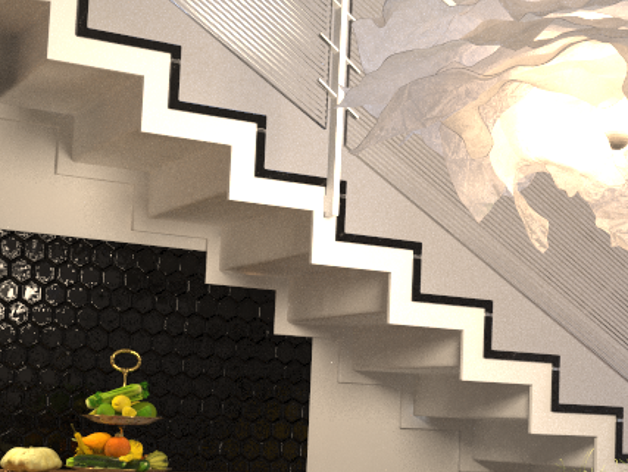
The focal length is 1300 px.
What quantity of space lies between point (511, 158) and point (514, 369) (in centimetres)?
198

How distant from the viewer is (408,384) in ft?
17.3

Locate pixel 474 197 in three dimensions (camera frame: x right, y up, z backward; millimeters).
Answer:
(340, 80, -2748)

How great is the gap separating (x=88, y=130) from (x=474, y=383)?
1693mm

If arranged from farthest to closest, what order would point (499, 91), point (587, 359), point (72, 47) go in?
point (587, 359) > point (72, 47) > point (499, 91)

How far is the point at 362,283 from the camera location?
453 cm

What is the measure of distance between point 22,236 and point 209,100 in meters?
0.90

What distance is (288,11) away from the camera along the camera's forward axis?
4131 millimetres

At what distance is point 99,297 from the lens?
15.5ft

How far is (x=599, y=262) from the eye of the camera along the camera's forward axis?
460cm

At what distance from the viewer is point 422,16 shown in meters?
2.47

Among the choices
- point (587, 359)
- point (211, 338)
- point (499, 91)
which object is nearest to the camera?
point (499, 91)

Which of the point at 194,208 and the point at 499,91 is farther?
the point at 194,208

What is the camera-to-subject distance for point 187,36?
16.4ft

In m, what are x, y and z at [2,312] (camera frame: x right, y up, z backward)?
(-1.08, -0.27, -4.55)

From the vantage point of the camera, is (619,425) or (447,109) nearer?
(447,109)

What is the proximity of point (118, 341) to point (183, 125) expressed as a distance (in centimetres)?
108

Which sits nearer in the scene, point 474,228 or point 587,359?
point 474,228

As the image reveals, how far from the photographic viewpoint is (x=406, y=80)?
2.55 m

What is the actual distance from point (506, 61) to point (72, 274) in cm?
258

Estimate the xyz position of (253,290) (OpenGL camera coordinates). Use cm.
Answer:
(-23, -21, -499)

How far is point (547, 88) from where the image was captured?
2.40 meters

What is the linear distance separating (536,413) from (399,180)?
0.96 metres
